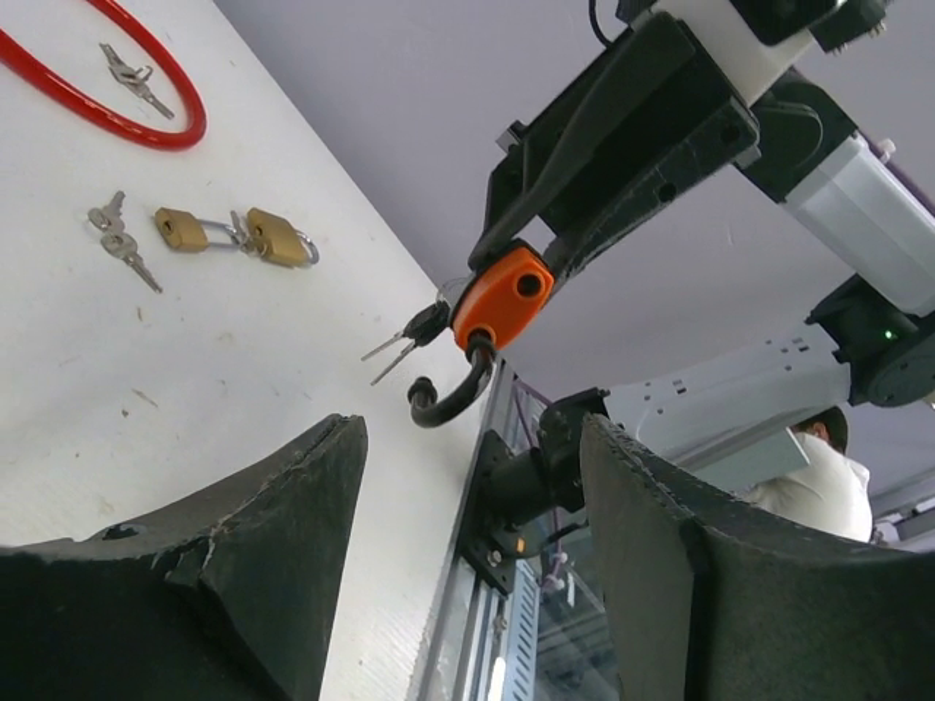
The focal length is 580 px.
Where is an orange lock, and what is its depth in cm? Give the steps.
Pixel: (512, 291)
Endpoints: (459, 345), (541, 262)
Apparent size = sqrt((541 - 459)**2 + (345 - 262)**2) = 117 px
True size ~ 4.1 cm
Distance from the camera = focal length * true size / apparent size = 580 * 4.1 / 117 = 20.3 cm
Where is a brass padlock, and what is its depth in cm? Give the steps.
Pixel: (278, 241)
Endpoints: (247, 216), (306, 266)
Apparent size = sqrt((306 - 247)**2 + (266 - 216)**2) = 77 px
True size ~ 6.2 cm
Distance from the camera = focal length * true size / apparent size = 580 * 6.2 / 77 = 46.7 cm
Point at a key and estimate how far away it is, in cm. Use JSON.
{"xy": [430, 322], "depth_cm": 26.6}
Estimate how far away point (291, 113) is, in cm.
68.1
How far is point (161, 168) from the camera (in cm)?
42.4
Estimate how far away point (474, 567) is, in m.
0.485
